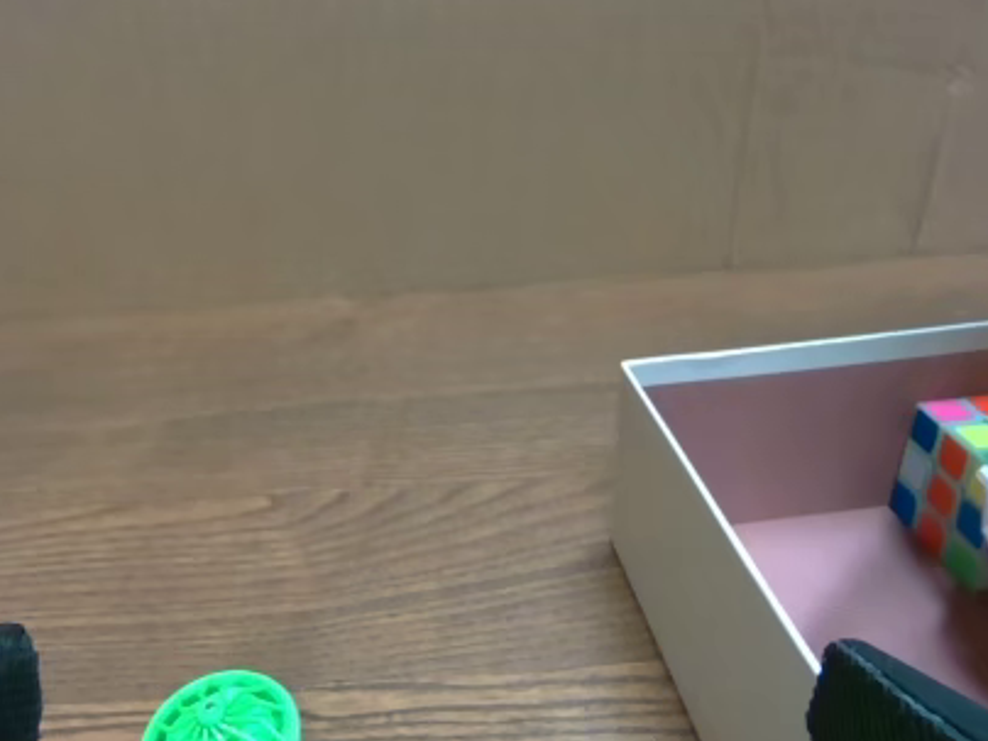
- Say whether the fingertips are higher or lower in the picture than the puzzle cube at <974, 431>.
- In the picture, the fingertips appear lower than the puzzle cube at <974, 431>.
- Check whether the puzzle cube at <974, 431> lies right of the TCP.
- yes
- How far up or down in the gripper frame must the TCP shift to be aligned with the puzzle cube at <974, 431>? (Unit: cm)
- You'd move 8.1cm down.
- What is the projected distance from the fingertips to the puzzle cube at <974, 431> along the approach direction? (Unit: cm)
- Looks like 20.0cm.
